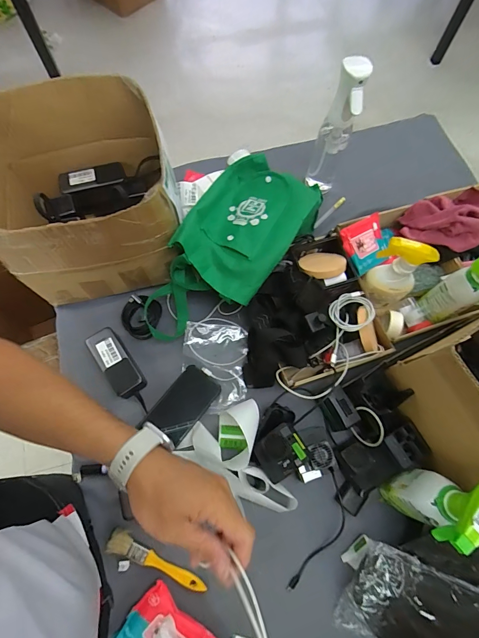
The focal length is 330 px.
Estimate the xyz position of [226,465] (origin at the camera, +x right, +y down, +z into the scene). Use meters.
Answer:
(-0.021, 0.242, 0.550)

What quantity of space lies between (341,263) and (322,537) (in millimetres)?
474

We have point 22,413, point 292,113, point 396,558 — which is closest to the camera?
point 22,413

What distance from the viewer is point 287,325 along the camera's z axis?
62.3 centimetres

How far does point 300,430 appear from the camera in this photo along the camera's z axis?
61.7cm

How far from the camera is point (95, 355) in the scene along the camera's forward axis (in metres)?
0.621

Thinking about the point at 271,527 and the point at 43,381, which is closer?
the point at 43,381

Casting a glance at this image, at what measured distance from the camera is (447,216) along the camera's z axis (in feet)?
2.180

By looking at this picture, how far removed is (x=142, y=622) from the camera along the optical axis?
0.507 meters

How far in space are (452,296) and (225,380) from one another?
17.36 inches

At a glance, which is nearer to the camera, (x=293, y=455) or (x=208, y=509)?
(x=208, y=509)

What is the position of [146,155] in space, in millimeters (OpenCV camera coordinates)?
(-192, -340, 691)

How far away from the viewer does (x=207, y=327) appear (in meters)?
0.666

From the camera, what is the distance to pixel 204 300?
2.279ft

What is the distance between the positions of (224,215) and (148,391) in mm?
379

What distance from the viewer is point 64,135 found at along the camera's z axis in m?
0.628

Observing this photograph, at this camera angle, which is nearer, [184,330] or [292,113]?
[184,330]

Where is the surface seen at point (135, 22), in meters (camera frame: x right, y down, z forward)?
(-0.678, -1.930, 2.172)

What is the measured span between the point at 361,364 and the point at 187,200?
49.2 cm

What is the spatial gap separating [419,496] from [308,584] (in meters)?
0.233

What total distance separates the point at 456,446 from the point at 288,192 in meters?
0.493

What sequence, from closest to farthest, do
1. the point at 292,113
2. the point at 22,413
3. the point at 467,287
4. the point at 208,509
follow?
1. the point at 208,509
2. the point at 22,413
3. the point at 467,287
4. the point at 292,113

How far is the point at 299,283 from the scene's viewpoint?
1.993 feet
